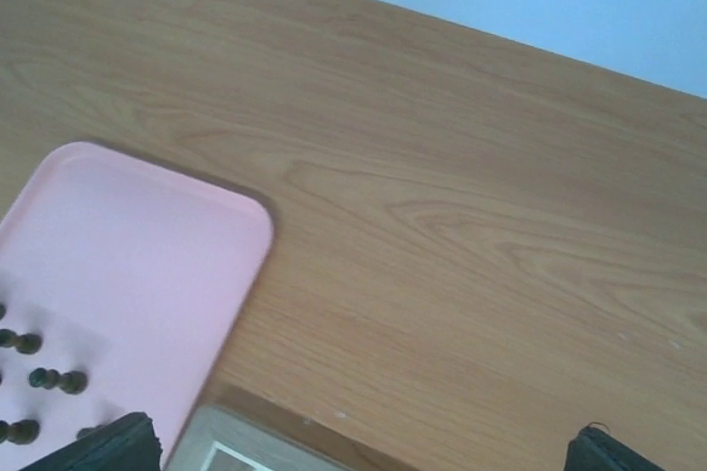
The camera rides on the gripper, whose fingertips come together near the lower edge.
Right now, the pink tray seen at column 123, row 259 is 35 cm from the gripper tips.
Right now, the dark pawn seen at column 26, row 344 is 36 cm from the gripper tips.
